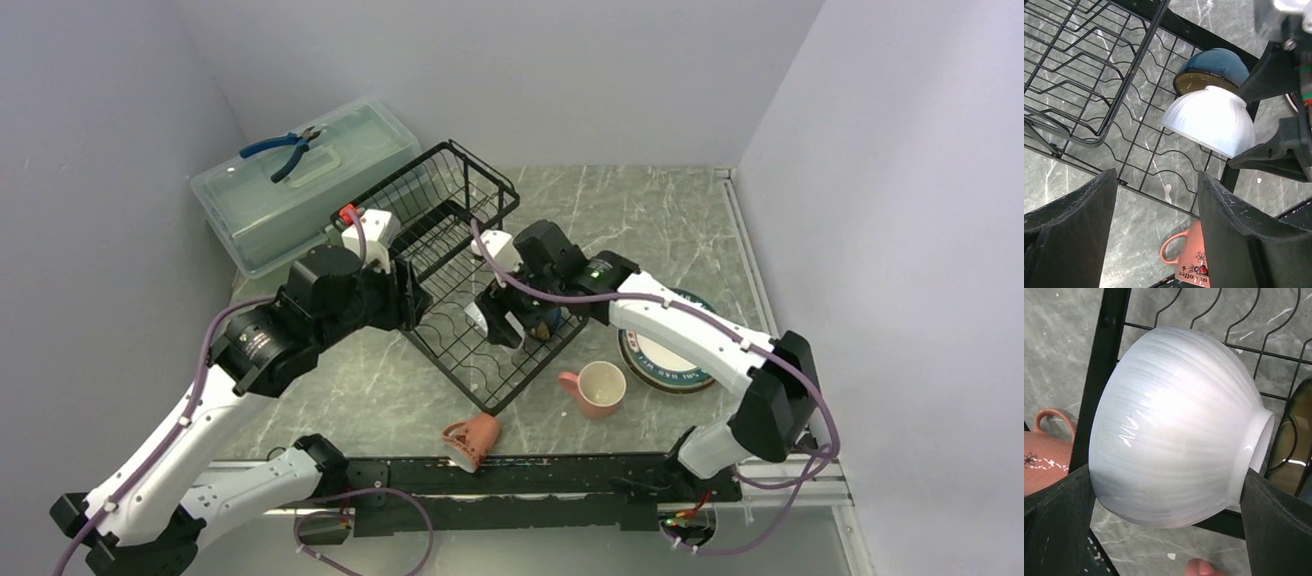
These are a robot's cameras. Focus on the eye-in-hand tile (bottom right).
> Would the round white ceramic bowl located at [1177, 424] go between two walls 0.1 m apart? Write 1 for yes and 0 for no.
1
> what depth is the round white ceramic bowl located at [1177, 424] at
12 cm
